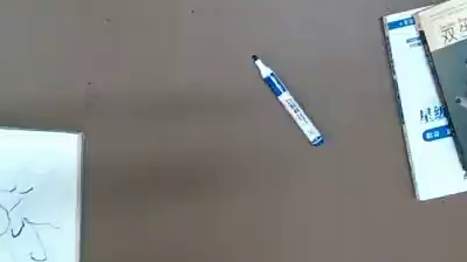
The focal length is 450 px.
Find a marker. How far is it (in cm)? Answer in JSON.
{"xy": [287, 102], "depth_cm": 55.5}
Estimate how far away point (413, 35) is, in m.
0.545
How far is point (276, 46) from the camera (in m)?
0.555
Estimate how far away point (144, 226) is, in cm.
58.2
